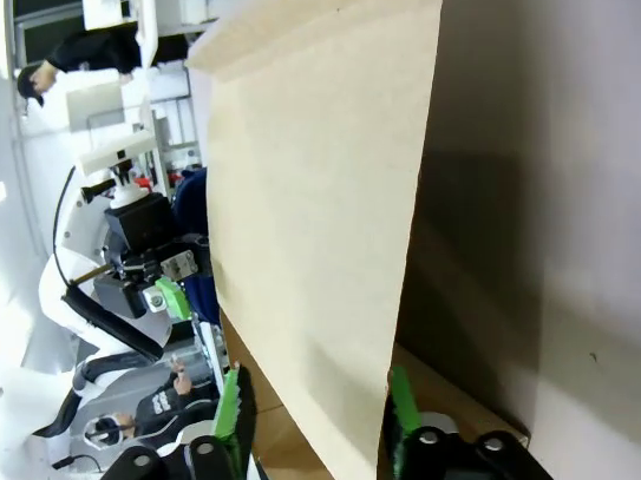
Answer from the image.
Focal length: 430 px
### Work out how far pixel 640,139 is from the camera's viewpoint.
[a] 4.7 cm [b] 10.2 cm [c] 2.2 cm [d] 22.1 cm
b

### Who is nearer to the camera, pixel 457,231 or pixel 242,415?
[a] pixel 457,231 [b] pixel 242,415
b

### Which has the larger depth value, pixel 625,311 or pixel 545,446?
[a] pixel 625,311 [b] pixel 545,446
b

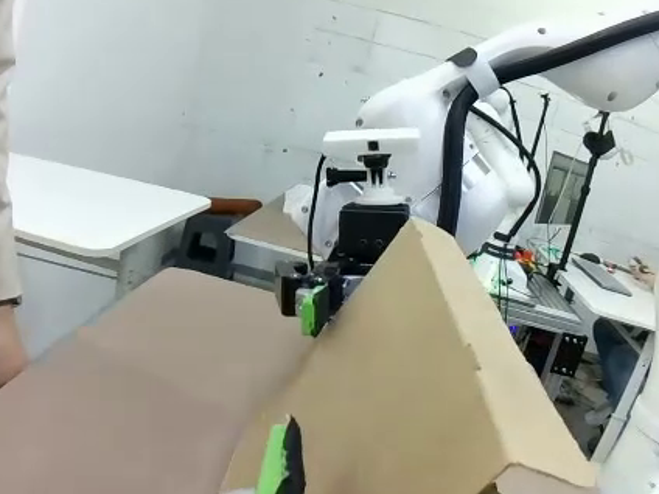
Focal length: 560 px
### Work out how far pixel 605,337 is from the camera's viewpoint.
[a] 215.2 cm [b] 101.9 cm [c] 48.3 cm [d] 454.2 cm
a

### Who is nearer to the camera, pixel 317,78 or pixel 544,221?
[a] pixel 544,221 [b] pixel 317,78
a

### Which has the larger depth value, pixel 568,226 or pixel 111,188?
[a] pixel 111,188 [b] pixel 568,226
b

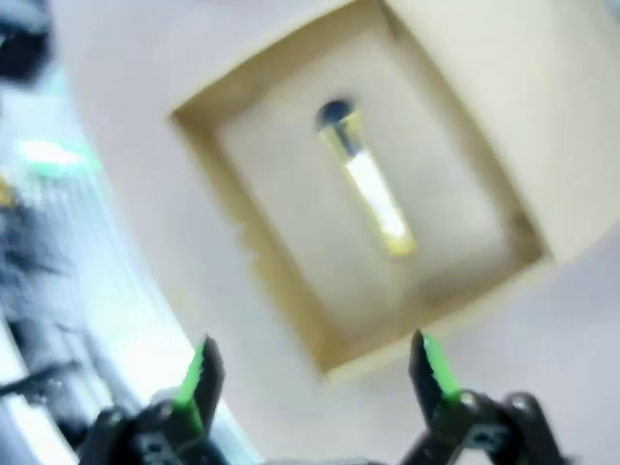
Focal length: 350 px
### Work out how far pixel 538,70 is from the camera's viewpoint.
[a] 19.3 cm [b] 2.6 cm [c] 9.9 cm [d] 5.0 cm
a

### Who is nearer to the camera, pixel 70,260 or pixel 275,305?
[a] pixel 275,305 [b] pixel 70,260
a

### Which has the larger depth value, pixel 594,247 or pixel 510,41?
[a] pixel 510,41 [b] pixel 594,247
b

